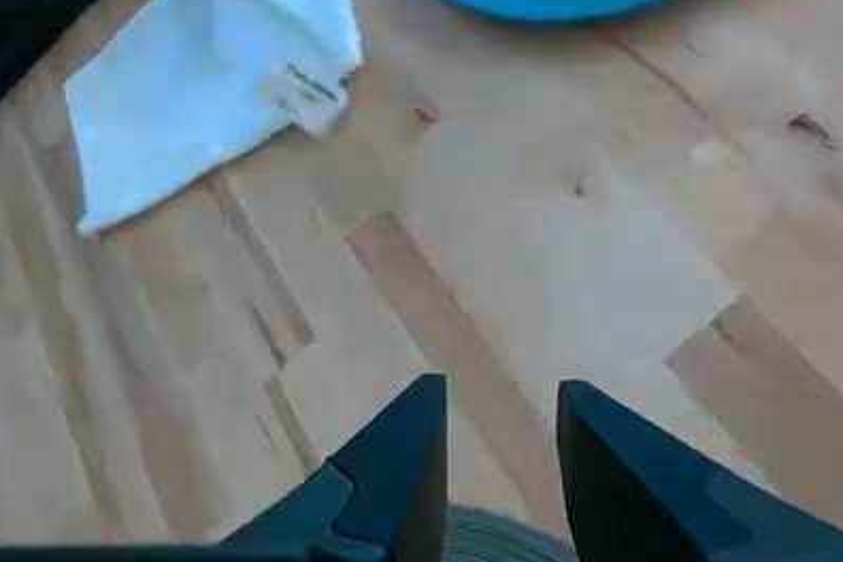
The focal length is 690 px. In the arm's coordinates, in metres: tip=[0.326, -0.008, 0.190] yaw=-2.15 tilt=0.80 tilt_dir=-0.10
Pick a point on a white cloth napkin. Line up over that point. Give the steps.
White cloth napkin: at (173, 107)
Spot straight below the gripper: (682, 484)
Gap right in the picture ≈ -0.305 m
Gap up in the picture ≈ 0.254 m
Picture right, in the arm's axes = (cos(yaw), sin(yaw)) = (cos(-2.15), sin(-2.15)) = (-0.547, -0.837)
Picture up, in the arm's axes = (-sin(yaw), cos(yaw)) = (0.837, -0.547)
Move = gap right × picture right + gap up × picture up = -0.305 × (-0.547, -0.837) + 0.254 × (0.837, -0.547) = (0.379, 0.116) m
Target = tip + move = (0.326, -0.008) + (0.379, 0.116) = (0.705, 0.108) m
Distance to move = √(0.379² + 0.116²) = 0.396 m
Lined up before moving (within 0.02 m)? 0.396 ≥ 0.02, so no
